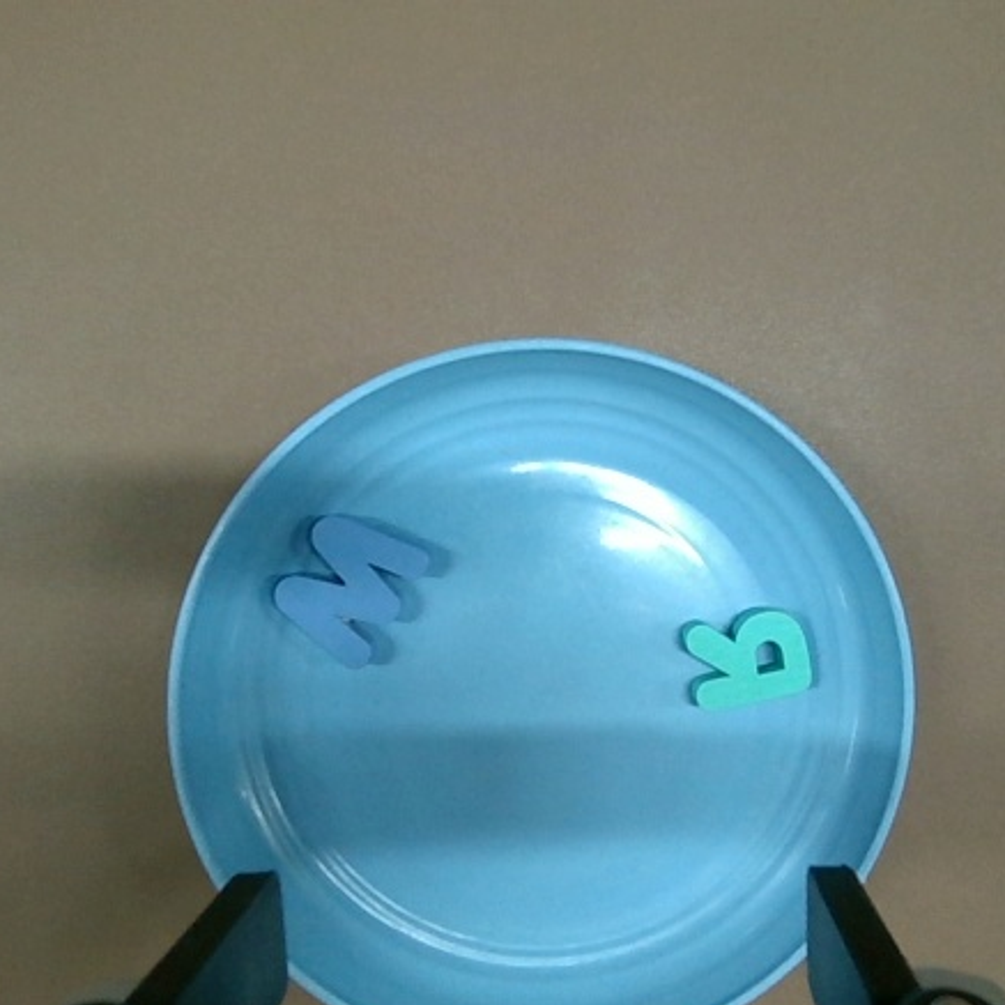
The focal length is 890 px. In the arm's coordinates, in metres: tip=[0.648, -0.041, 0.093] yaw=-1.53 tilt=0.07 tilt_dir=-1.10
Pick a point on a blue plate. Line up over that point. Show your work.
Blue plate: pixel (541, 661)
Where the gripper would land: (544, 734)
Error right in the image ≈ 0.000 m
Error up in the image ≈ 0.022 m
Image right, in the arm's axes = (cos(yaw), sin(yaw)) = (cos(-1.53), sin(-1.53)) = (0.041, -0.999)
Image up, in the arm's axes = (-sin(yaw), cos(yaw)) = (0.999, 0.041)
Move = error right * image right + error up * image up = 0.000 * (0.041, -0.999) + 0.022 * (0.999, 0.041) = (0.022, 0.001) m
Goal = tip + move = (0.648, -0.041) + (0.022, 0.001) = (0.670, -0.040) m
Distance to move = sqrt(0.022^2 + 0.001^2) = 0.022 m
Lined up before the move (within 0.02 m)? 0.022 >= 0.02, so no
